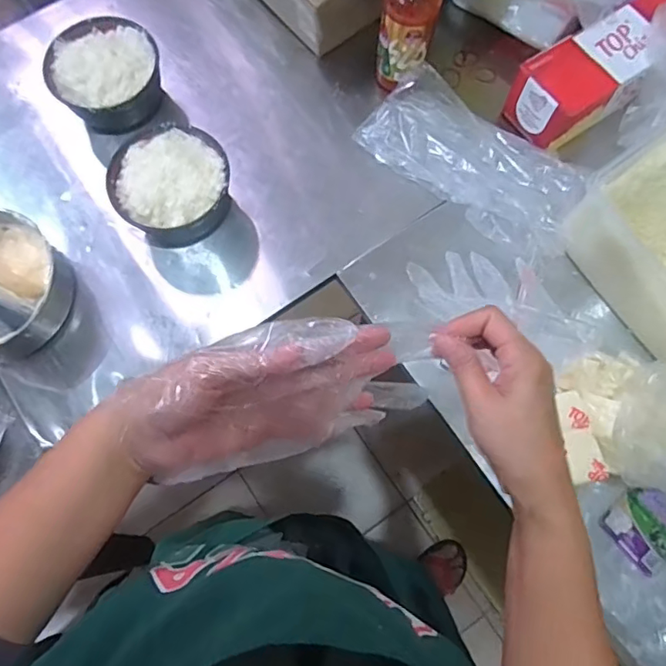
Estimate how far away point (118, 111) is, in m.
0.67
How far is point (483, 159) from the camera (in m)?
0.66
